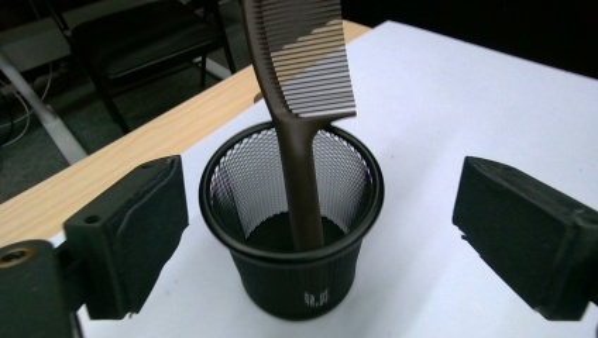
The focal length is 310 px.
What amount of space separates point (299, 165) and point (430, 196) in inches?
6.54

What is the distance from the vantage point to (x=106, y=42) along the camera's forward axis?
0.918 meters

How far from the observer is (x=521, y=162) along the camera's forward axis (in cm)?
28.3

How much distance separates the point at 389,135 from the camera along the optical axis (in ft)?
1.018

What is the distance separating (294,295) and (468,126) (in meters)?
0.261

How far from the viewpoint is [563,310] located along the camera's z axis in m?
0.063

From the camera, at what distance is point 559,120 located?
0.320m

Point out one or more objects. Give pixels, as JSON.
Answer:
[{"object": "black mesh cup", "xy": [292, 272]}, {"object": "brown comb", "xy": [303, 72]}]

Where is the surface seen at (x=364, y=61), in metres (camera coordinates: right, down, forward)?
(0.087, -0.144, 0.406)

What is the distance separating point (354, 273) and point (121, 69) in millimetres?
914

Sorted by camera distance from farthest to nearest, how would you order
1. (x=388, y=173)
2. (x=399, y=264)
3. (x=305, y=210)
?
(x=388, y=173) → (x=399, y=264) → (x=305, y=210)

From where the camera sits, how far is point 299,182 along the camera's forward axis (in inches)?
5.55

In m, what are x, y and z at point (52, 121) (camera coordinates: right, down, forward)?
(-1.045, -0.201, 1.288)

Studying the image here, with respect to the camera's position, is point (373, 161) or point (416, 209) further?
point (416, 209)

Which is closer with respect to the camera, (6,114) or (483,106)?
(483,106)

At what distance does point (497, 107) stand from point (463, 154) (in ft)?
0.308

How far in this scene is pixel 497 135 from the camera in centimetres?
30.7

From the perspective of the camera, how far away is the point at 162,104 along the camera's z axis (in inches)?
55.07
